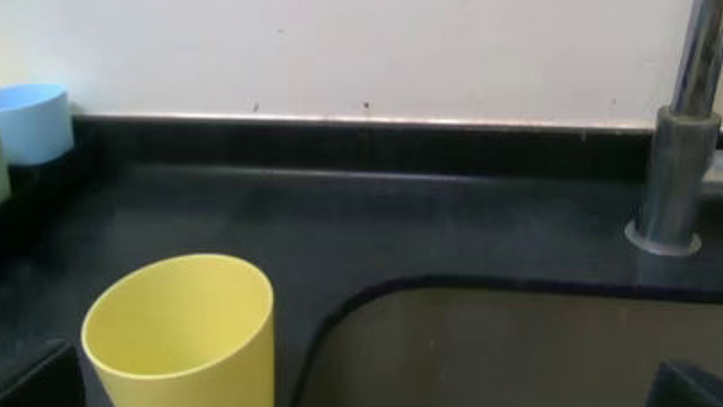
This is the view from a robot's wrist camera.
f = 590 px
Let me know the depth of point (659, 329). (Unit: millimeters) about 339 millimeters
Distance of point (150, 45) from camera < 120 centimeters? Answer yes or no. yes
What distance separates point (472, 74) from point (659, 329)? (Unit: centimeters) about 24.1 centimeters
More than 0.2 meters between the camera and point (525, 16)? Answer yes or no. yes
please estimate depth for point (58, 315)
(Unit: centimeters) about 37.5 centimeters
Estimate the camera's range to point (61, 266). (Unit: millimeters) about 416 millimeters
